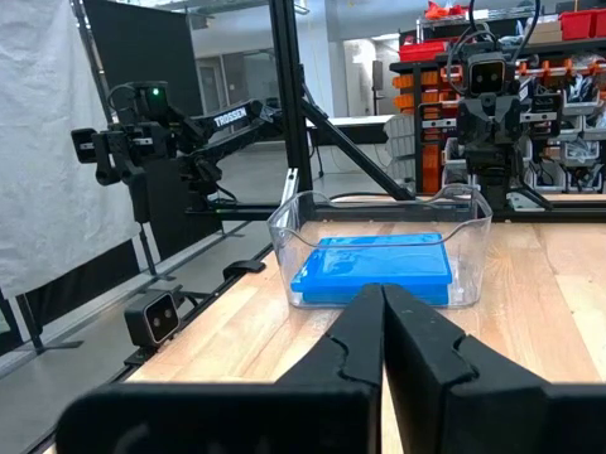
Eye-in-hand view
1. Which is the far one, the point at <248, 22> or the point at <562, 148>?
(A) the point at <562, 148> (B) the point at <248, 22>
B
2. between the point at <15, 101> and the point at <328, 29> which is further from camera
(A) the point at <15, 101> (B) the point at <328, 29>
B
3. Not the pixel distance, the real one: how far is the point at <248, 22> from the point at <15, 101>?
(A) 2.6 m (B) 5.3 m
A
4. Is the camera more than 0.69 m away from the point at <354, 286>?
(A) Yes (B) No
B
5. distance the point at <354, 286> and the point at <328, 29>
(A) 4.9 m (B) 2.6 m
A
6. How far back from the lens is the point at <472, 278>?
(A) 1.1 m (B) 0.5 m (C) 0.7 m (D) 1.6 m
B
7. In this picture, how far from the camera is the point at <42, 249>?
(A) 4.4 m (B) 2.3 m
B
